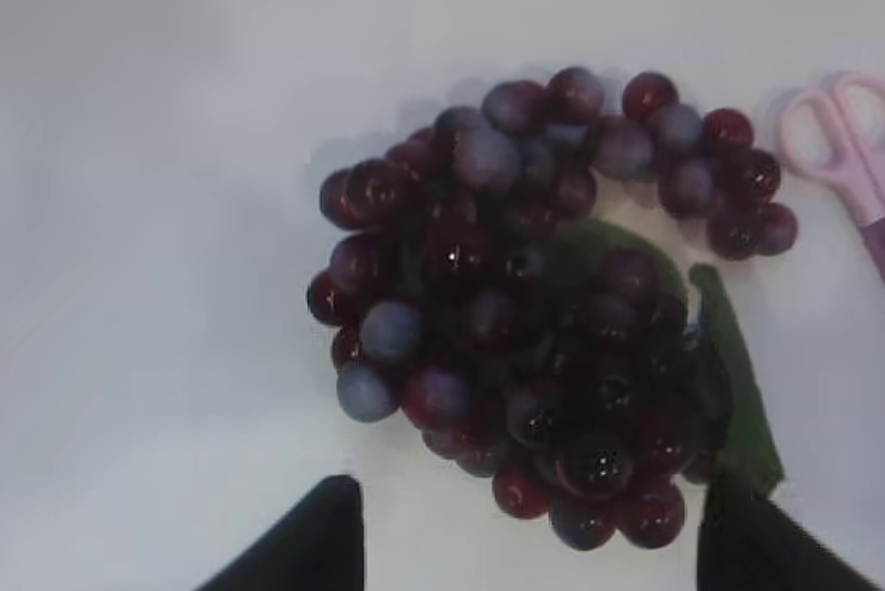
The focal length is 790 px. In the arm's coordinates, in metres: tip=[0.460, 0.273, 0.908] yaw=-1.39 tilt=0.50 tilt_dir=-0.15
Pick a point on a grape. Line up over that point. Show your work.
Grape: at (542, 303)
Where the gripper would land: (459, 468)
Error right in the picture ≈ 0.022 m
Error up in the picture ≈ 0.047 m
Picture right, in the arm's axes = (cos(yaw), sin(yaw)) = (cos(-1.39), sin(-1.39)) = (0.180, -0.984)
Picture up, in the arm's axes = (-sin(yaw), cos(yaw)) = (0.984, 0.180)
Move = error right × picture right + error up × picture up = 0.022 × (0.180, -0.984) + 0.047 × (0.984, 0.180) = (0.050, -0.013) m
Goal = tip + move = (0.460, 0.273) + (0.050, -0.013) = (0.510, 0.260) m
Distance to move = √(0.050² + (-0.013)²) = 0.052 m
Lined up before moving (within 0.02 m)? 0.052 ≥ 0.02, so no
